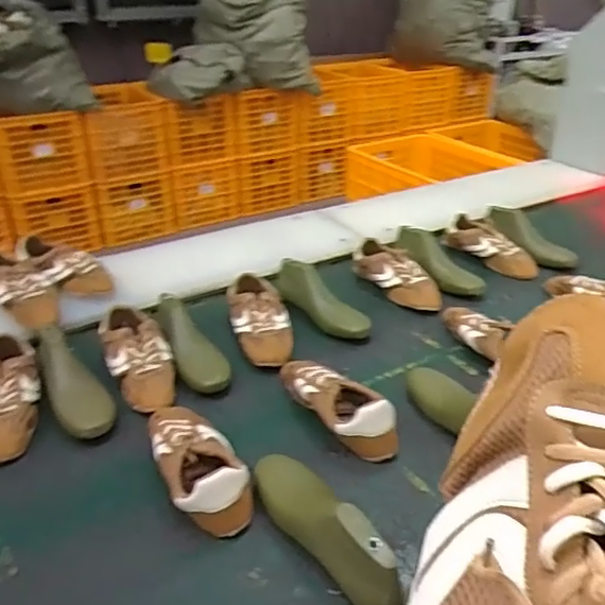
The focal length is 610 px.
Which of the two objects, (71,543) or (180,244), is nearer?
(71,543)

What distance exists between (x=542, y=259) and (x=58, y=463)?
3.804ft

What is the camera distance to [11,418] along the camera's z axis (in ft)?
3.055

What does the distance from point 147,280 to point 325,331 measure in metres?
0.391

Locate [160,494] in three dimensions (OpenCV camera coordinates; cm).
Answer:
(-20.2, 27.3, 87.1)

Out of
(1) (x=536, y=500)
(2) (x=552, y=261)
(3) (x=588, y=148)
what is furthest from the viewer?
(3) (x=588, y=148)

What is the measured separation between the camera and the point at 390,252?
4.646 feet

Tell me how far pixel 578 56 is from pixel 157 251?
153.8 cm

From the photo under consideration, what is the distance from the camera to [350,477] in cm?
91.7

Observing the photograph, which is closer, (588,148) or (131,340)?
(131,340)

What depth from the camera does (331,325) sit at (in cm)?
124.6

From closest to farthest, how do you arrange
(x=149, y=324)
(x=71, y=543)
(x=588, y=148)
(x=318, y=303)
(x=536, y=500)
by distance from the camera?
(x=536, y=500)
(x=71, y=543)
(x=149, y=324)
(x=318, y=303)
(x=588, y=148)

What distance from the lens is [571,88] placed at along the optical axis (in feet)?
6.669

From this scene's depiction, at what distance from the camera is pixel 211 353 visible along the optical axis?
3.617ft

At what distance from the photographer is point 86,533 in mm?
815

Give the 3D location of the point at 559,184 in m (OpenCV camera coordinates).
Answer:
(0.843, -0.388, 2.002)

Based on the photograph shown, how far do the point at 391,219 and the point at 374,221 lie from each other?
0.055 meters

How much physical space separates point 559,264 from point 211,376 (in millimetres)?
910

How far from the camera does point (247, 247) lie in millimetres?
1471

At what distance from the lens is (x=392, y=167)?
2.304 m

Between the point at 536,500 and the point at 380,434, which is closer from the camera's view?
the point at 536,500

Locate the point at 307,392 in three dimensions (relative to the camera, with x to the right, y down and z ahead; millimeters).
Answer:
(8, 144, 979)

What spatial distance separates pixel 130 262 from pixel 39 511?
58.5cm
